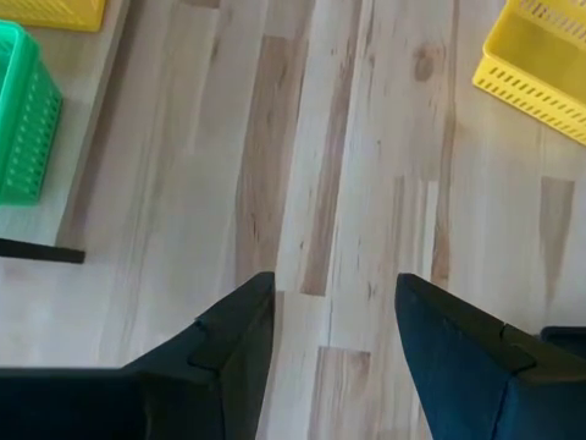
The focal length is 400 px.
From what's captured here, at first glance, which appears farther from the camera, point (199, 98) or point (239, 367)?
point (199, 98)

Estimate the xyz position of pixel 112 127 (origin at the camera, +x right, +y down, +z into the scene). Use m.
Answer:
(-0.158, -0.081, 0.352)

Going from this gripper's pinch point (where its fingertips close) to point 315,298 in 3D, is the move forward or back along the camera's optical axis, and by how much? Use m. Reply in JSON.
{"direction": "forward", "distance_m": 0.222}

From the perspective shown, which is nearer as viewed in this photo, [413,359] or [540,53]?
[413,359]

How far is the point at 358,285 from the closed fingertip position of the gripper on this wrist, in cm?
23.0

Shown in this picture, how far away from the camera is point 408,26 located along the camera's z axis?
1.214ft

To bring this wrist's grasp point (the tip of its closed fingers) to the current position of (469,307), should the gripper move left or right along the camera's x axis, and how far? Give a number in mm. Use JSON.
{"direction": "right", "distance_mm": 23}

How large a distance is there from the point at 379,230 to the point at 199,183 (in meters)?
0.160

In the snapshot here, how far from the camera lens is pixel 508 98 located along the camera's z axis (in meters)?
0.348

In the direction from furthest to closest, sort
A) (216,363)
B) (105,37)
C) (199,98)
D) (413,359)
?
(199,98) > (105,37) > (413,359) > (216,363)

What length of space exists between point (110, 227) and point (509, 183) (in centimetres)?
35.1

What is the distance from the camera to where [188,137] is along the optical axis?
13.83 inches

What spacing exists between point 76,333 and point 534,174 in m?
0.418

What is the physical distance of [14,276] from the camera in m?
0.331

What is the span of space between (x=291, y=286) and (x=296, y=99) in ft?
0.546

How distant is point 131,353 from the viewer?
32.3 centimetres

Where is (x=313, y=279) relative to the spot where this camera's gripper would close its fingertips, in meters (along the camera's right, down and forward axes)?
(0.003, 0.030, 0.224)

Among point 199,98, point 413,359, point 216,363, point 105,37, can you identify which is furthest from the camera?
point 199,98

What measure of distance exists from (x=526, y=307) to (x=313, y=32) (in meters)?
0.312

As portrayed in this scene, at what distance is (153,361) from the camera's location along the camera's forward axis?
6.1 centimetres

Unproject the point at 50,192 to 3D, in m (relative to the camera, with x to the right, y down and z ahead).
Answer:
(-0.179, -0.020, 0.297)

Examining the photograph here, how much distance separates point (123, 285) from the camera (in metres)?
0.331

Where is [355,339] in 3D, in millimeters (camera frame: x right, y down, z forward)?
(52, 99, 326)

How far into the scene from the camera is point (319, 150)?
351 millimetres

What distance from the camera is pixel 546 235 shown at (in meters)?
0.340

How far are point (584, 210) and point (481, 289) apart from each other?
0.398 ft

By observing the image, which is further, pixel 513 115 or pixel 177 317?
pixel 513 115
